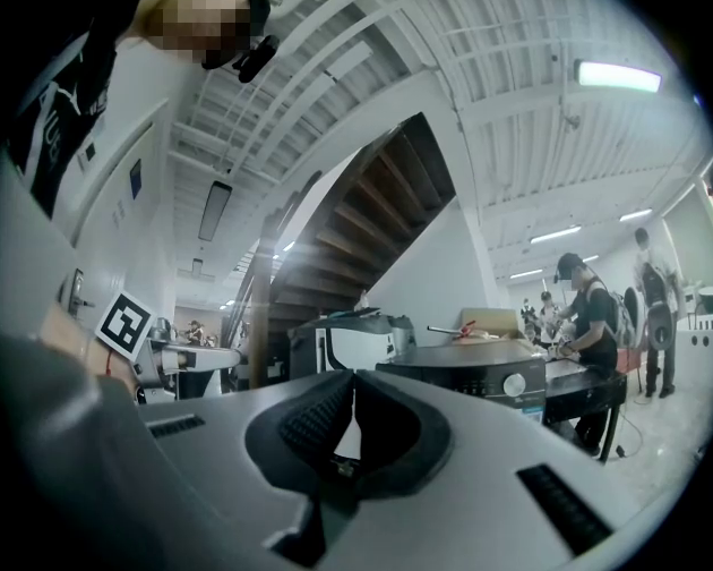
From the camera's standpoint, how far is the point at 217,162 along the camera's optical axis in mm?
1074

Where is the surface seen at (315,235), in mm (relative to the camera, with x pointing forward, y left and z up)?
(1378, 347, 424)

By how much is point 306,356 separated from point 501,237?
4348 millimetres

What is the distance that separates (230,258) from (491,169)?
4661mm

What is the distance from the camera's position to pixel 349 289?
2.303 m

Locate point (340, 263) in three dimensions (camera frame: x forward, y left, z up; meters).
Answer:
(1.918, 0.187, 0.251)

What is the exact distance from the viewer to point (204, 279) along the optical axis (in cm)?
401.0

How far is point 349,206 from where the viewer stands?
57.67 inches

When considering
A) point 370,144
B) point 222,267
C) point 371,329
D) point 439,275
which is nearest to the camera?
point 371,329

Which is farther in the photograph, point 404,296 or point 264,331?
point 404,296

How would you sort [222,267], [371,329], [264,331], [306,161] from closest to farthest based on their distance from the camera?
[371,329]
[306,161]
[264,331]
[222,267]

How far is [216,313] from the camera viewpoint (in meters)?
4.996

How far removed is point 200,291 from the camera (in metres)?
4.561

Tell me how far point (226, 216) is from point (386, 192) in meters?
2.326

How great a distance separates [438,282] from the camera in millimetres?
1953

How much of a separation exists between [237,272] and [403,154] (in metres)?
4.448

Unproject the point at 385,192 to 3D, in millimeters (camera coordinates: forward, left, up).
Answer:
(1547, -285, 923)

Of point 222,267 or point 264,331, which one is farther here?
point 222,267

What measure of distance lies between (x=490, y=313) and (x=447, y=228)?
1.151 metres

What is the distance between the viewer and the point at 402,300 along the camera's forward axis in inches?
85.27

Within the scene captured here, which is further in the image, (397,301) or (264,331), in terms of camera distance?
(397,301)

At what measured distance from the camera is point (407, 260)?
219.7 centimetres

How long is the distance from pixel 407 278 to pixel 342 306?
3.201ft
